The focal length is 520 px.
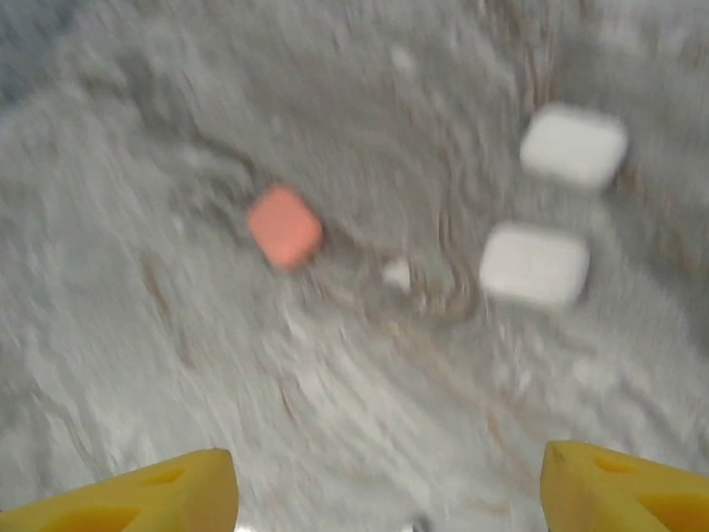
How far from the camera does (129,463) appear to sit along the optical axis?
1.213 feet

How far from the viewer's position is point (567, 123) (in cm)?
31.2

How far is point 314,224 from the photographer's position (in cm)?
36.2

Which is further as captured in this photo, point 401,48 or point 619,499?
point 401,48

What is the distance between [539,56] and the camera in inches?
14.24

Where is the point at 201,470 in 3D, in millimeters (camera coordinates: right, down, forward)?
(-24, 32, 82)

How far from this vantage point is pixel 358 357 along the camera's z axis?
1.090 feet

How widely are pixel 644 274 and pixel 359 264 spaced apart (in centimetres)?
17.6

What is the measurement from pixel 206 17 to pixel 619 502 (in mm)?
568

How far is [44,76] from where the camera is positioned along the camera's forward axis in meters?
0.60

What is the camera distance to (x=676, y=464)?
24.6 centimetres

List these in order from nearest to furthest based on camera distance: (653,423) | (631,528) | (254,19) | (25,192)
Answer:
(631,528) < (653,423) < (254,19) < (25,192)

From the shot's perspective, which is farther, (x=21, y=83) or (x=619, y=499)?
(x=21, y=83)

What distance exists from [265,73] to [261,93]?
0.86 inches

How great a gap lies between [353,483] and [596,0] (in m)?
0.37

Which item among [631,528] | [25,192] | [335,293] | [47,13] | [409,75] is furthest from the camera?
[47,13]

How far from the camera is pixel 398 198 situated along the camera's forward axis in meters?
0.36

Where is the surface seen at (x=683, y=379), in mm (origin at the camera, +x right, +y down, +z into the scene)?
(170, 59, 258)

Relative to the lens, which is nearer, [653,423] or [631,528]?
[631,528]

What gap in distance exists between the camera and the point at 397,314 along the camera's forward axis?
0.33 meters

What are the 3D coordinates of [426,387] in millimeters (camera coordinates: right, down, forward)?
(43, 73, 308)

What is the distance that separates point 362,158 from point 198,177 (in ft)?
0.49

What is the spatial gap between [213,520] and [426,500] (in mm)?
229
